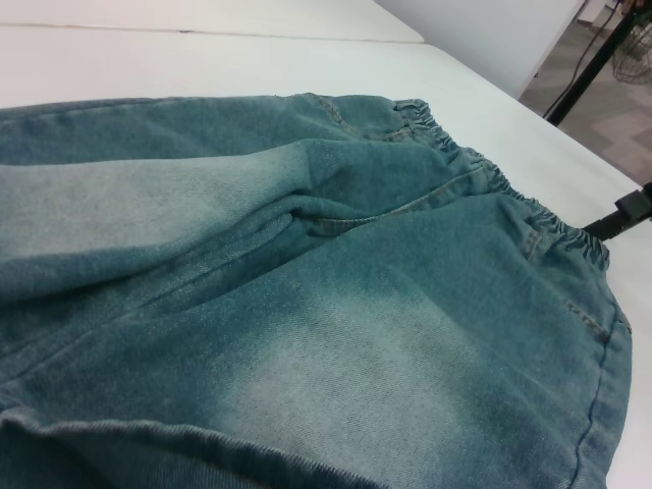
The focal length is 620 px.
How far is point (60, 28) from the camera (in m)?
0.450
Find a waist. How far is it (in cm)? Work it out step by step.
Pixel: (489, 178)
Edges: (396, 104), (605, 269)
Size in the image = sqrt((605 - 396)^2 + (269 - 104)^2) = 266 px
Actual size: about 22.0 cm
Depth = focal length * actual size / size in the image = 620 * 22.0 / 266 = 51.3 cm
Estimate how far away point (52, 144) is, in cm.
34.2
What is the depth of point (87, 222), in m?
0.277
